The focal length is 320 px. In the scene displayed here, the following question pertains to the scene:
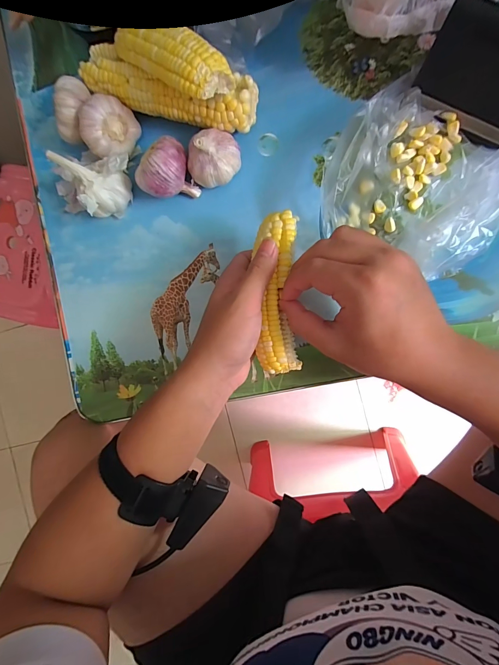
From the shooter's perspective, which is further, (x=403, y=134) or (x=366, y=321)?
(x=403, y=134)

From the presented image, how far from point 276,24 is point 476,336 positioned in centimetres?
34.8

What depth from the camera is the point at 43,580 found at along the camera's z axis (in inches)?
9.51

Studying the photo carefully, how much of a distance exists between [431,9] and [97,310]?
1.336 ft

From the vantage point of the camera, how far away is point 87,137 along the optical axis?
12.02 inches

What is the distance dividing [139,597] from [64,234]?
0.384 m

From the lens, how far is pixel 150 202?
1.126 feet

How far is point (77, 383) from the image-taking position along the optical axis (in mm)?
363

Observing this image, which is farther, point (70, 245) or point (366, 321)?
point (70, 245)

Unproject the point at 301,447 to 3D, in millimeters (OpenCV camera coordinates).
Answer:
(131, 292, 813)

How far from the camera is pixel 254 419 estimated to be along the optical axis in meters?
0.820

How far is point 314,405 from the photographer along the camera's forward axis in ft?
2.650

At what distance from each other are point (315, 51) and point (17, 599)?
0.541 metres

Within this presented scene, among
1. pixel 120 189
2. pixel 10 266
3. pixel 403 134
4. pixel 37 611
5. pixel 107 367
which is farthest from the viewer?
pixel 10 266

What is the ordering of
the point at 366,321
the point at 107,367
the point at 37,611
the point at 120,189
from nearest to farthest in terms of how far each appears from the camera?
the point at 366,321
the point at 37,611
the point at 120,189
the point at 107,367

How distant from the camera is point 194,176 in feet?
1.025

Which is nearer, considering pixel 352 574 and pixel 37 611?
pixel 37 611

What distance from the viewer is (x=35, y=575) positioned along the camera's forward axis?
0.803ft

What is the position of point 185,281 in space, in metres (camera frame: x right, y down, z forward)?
(-0.068, -0.053, 0.338)

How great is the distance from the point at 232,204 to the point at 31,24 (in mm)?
326

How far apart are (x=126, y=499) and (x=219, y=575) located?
0.164 m

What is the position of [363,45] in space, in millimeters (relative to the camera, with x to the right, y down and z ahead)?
(110, -276, 308)

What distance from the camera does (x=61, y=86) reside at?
30.4 cm
